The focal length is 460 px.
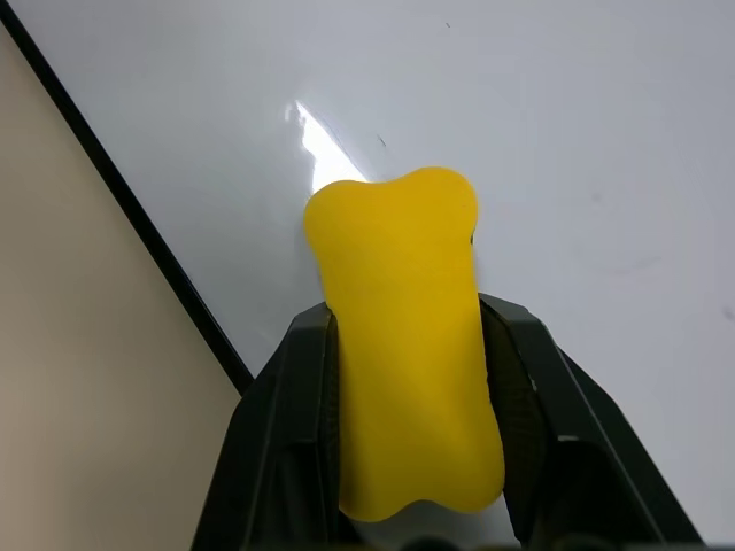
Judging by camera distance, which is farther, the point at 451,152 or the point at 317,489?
the point at 451,152

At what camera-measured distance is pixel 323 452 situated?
0.064 metres

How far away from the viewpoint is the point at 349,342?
0.086 meters

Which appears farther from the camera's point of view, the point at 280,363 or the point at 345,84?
the point at 345,84

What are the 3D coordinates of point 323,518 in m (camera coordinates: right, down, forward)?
(-0.006, 0.036, 0.067)

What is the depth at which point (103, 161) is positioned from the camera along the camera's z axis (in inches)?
4.40

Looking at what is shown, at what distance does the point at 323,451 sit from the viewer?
6.4cm

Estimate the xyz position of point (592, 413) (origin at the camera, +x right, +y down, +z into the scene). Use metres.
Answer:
(0.033, 0.020, 0.064)

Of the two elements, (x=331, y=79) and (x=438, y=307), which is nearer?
(x=438, y=307)

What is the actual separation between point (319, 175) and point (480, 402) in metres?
0.067

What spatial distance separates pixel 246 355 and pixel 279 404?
0.126 ft

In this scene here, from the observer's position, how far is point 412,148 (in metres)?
0.119

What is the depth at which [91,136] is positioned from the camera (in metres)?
0.113

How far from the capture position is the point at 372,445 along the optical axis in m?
0.082

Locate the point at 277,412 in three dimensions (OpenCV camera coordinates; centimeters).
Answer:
(-1.2, 2.0, 6.5)

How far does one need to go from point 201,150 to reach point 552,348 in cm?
9.2

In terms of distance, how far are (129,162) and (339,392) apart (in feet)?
0.256

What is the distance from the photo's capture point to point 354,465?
3.24 inches

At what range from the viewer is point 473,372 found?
0.083 m
